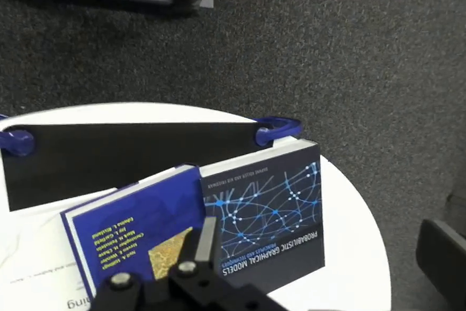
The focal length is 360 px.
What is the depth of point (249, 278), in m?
0.584
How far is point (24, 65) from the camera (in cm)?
100.2
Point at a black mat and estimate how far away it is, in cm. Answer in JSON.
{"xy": [130, 153], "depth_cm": 48.6}
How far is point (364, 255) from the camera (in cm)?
78.6
